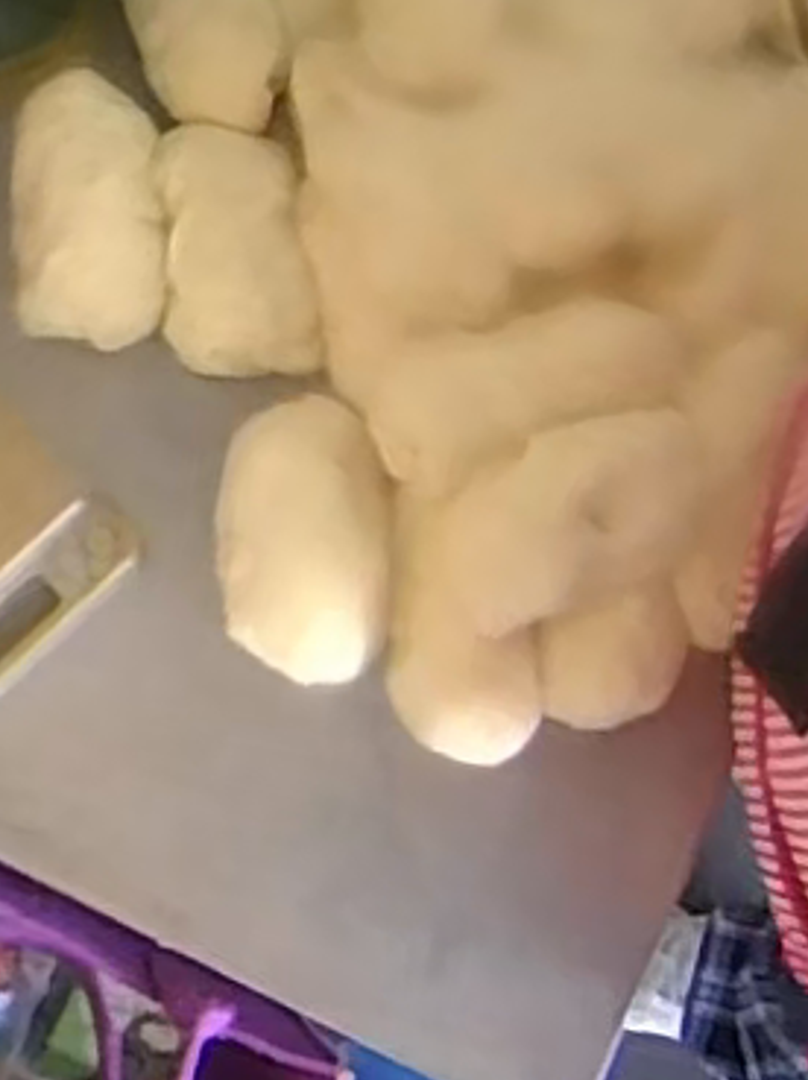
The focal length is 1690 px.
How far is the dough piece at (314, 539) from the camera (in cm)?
54.0
